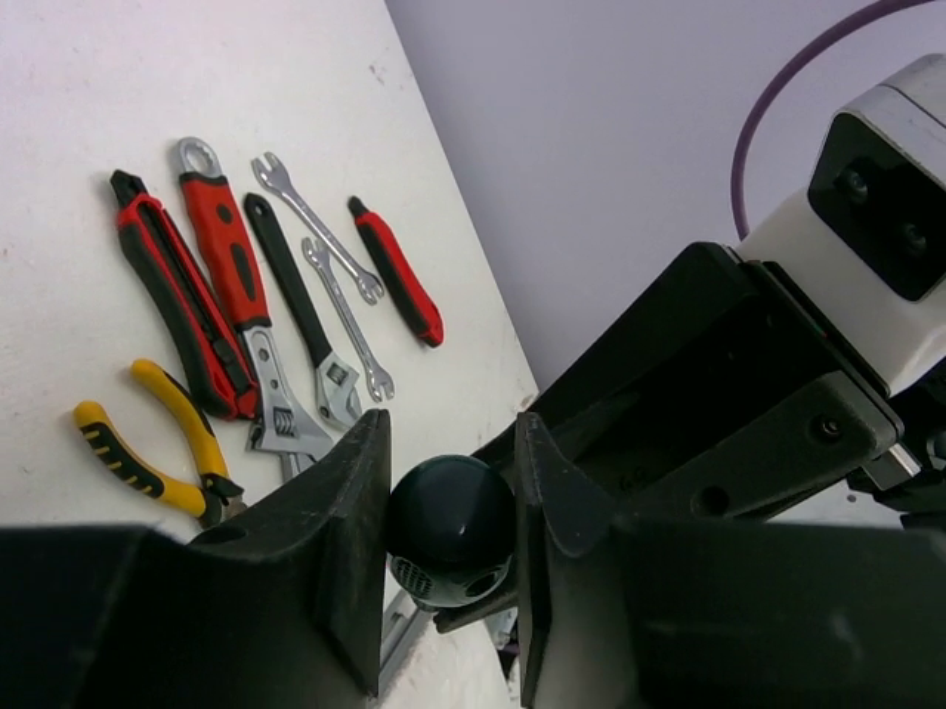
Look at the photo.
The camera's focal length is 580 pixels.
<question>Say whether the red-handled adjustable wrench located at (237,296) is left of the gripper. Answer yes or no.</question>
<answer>yes</answer>
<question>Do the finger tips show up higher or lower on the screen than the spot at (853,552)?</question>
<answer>higher</answer>
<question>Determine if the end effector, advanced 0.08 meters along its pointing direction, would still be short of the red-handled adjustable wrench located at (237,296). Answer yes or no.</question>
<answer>yes</answer>
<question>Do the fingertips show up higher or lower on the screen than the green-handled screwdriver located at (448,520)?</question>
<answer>higher</answer>
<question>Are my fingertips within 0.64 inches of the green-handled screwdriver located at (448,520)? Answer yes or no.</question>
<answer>no</answer>
